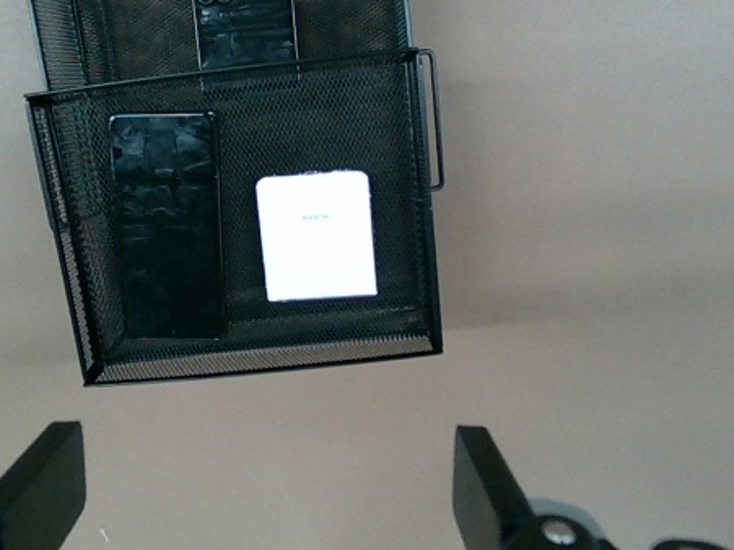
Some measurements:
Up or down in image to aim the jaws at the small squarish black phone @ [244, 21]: up
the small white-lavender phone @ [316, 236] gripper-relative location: right by 0.013 m, up by 0.015 m and forward by 0.253 m
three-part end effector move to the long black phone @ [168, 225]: left by 0.086 m, up by 0.021 m and forward by 0.265 m
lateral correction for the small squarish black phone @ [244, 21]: left by 0.037 m
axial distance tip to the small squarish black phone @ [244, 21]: 0.305 m
